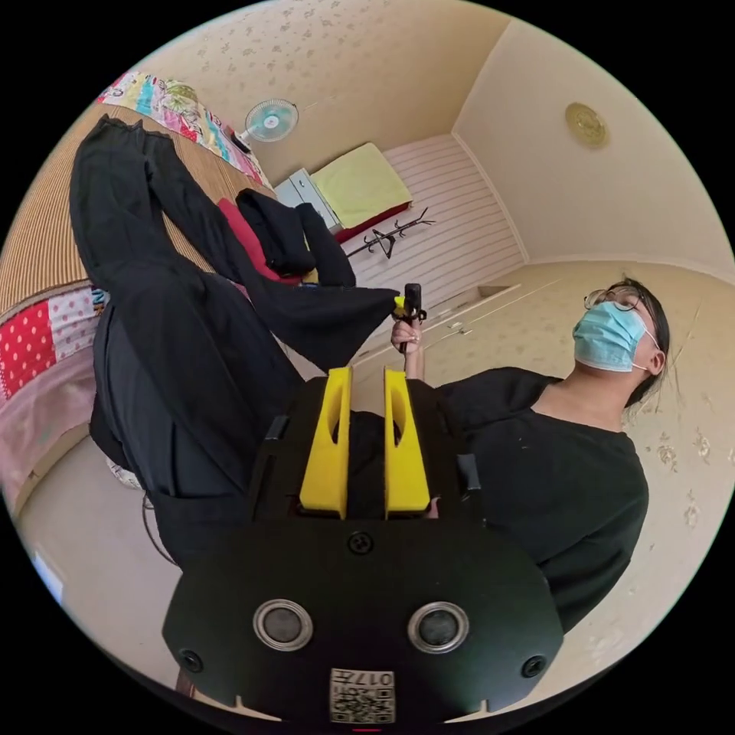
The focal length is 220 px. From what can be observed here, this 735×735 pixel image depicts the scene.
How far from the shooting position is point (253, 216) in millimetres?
682

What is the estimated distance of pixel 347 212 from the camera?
7.581 feet

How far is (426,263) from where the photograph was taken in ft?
9.307

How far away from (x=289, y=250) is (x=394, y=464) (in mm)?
937

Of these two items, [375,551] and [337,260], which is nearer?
[375,551]

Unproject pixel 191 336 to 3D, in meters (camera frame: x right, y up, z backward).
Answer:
(-0.249, 0.055, -0.233)

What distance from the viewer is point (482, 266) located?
278.6cm

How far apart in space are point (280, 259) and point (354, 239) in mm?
2442

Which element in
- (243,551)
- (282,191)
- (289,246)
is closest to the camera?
(243,551)

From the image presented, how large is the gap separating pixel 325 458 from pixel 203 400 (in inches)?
9.72

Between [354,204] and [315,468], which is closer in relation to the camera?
[315,468]

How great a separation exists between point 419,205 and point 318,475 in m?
3.510

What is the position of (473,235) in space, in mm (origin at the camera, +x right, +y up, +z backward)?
(1502, 2090, -2603)

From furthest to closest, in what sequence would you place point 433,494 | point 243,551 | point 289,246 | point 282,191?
point 282,191 > point 289,246 > point 433,494 > point 243,551

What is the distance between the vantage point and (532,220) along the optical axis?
6.564ft

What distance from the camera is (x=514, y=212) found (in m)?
2.226

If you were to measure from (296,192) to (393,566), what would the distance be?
127.88 inches

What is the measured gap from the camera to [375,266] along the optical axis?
2893 mm

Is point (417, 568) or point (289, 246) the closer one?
point (417, 568)

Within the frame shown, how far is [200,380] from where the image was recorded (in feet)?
0.748

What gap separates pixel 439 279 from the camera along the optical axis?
2.919m

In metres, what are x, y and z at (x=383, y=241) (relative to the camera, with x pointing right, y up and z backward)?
(0.160, 1.874, -2.669)

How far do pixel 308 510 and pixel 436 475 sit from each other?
0.045 metres
